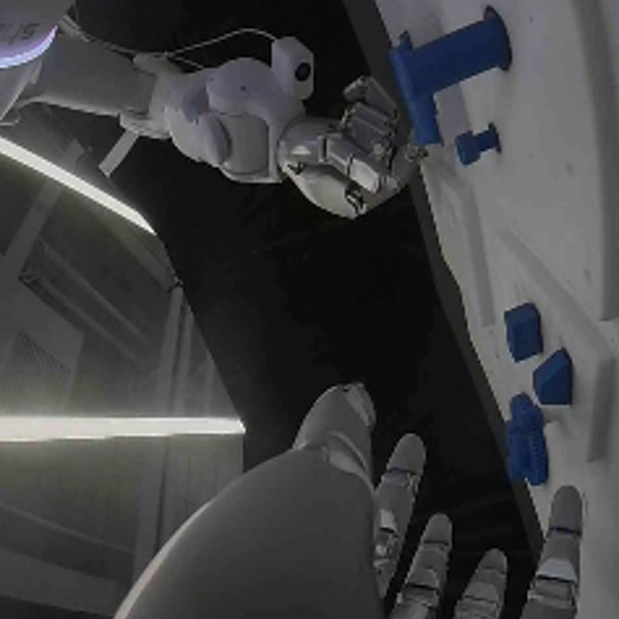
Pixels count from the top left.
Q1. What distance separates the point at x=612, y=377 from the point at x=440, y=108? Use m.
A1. 0.16 m

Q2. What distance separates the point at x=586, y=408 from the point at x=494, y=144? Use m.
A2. 0.10 m

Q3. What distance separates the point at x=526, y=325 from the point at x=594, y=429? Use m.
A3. 0.06 m

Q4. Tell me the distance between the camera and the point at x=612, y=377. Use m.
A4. 0.11 m

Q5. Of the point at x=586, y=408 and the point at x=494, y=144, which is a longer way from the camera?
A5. the point at x=494, y=144

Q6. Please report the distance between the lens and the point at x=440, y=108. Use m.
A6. 0.21 m

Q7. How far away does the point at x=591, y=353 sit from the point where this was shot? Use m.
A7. 0.11 m

